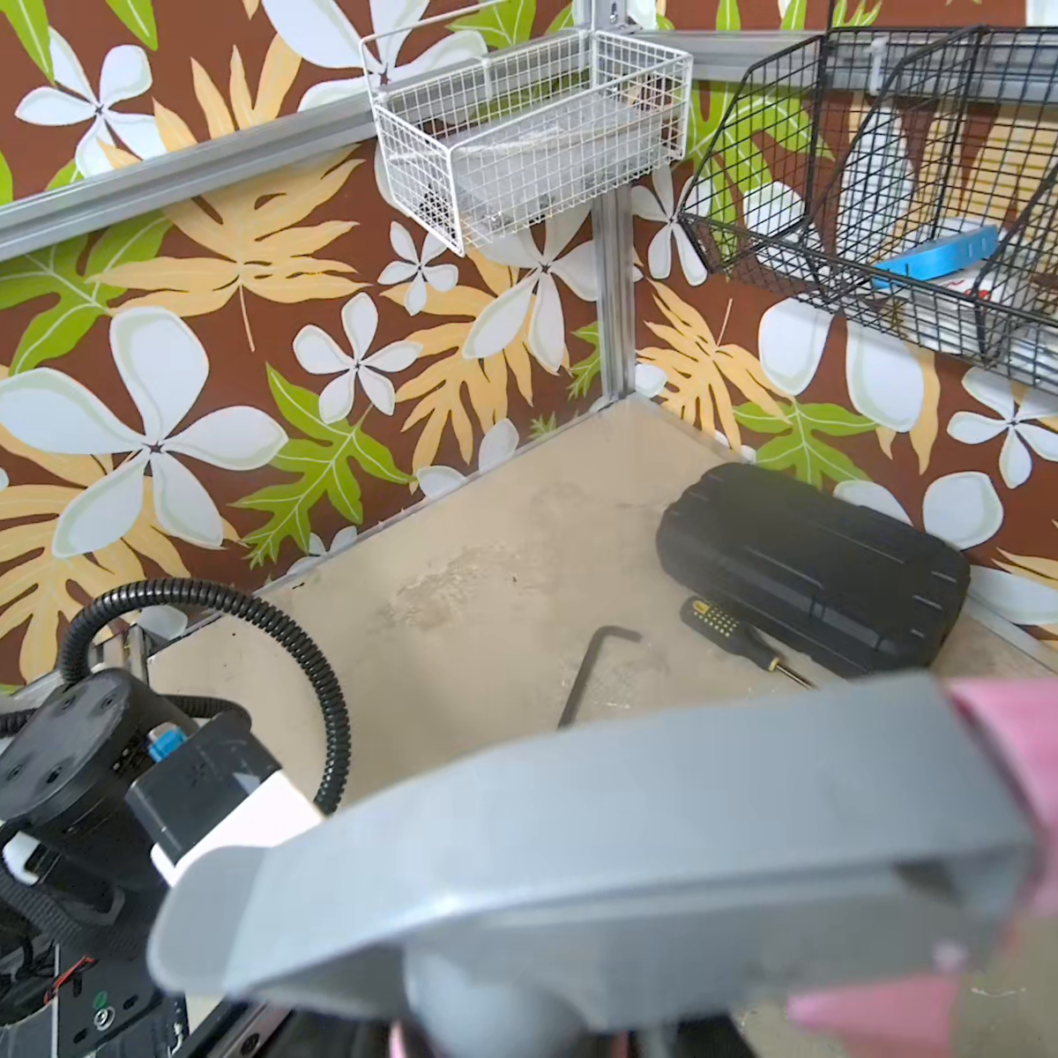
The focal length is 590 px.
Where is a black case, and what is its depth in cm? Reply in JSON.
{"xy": [816, 567], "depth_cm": 52.1}
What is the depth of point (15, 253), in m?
0.47
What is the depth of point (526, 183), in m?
0.52
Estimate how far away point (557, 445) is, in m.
0.82
